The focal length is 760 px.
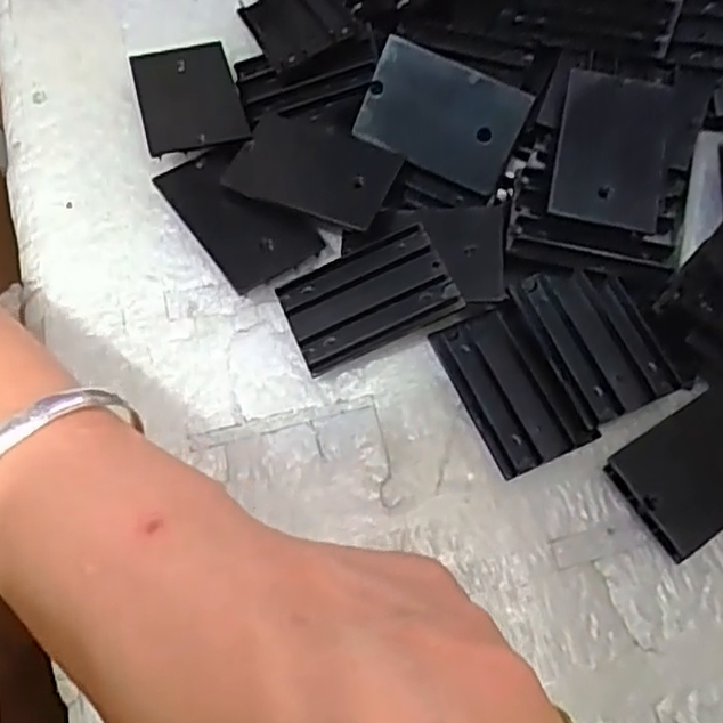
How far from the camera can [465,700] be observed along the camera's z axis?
15.1cm

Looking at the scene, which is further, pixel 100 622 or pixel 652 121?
pixel 652 121

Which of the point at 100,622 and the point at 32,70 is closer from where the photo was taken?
the point at 100,622

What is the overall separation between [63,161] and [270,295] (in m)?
0.094

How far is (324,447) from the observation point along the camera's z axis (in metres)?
0.240

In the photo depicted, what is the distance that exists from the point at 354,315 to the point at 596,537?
0.104 meters

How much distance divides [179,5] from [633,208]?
201 millimetres

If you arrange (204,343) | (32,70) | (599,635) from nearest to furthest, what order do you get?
(599,635), (204,343), (32,70)

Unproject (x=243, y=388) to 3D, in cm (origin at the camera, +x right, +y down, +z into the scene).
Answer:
(-3.8, 0.9, 24.5)

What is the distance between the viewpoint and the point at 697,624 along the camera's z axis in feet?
0.742

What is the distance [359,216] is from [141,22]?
0.432ft

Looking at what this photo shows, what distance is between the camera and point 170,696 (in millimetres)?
137

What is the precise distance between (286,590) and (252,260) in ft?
0.455

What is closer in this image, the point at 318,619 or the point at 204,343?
the point at 318,619

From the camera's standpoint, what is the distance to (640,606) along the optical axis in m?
0.228

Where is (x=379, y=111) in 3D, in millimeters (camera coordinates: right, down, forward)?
(6, -89, 269)

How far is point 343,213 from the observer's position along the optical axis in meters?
0.263

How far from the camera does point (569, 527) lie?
0.777 feet

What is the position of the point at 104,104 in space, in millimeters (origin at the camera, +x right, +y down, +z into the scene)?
(-96, -96, 284)

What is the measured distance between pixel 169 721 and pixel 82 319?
153 millimetres

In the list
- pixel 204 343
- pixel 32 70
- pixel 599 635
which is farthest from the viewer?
pixel 32 70

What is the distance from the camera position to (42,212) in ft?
0.889

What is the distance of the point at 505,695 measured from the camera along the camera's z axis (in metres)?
0.156
